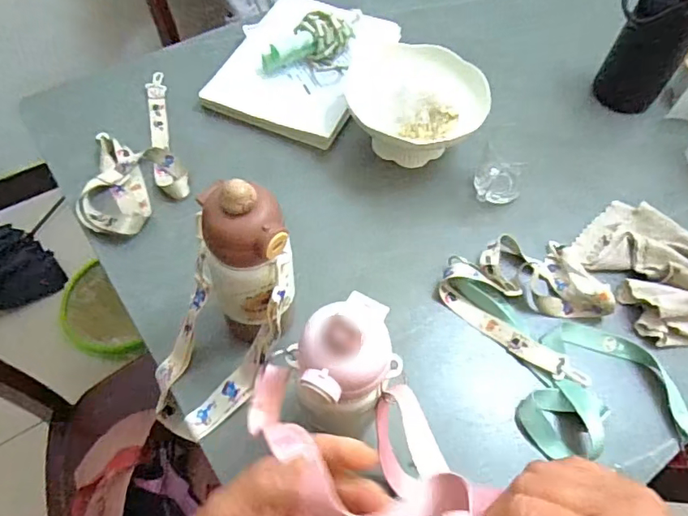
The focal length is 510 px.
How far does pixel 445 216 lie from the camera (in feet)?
2.288

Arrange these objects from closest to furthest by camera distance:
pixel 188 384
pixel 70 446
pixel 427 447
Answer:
pixel 427 447
pixel 188 384
pixel 70 446

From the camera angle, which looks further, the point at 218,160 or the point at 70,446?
the point at 70,446

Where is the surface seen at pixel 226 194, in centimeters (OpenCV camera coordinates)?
(-9.4, -5.1, 41.2)

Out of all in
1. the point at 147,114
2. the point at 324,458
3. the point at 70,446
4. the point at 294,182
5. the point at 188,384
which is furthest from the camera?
the point at 70,446

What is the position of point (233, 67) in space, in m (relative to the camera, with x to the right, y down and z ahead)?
(-0.173, -0.297, 0.801)

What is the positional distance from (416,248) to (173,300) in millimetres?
308

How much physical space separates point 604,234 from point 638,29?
0.307 meters

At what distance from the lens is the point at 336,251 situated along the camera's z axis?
63.5 cm

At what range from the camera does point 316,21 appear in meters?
0.756

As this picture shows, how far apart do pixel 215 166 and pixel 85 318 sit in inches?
26.96

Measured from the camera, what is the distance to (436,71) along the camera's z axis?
68.2 cm

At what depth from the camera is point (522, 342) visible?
588 millimetres

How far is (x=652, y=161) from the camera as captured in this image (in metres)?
0.766

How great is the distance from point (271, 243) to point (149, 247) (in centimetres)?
28.7

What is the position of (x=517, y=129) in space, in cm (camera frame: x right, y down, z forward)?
(25.3, -18.7, 74.9)

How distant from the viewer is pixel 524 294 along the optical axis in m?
0.622

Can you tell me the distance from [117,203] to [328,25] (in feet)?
1.298

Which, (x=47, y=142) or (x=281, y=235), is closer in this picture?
(x=281, y=235)

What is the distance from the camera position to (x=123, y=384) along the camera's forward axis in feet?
2.932

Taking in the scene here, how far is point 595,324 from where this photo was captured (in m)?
0.625

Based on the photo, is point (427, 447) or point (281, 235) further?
point (281, 235)

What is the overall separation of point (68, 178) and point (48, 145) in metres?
0.065
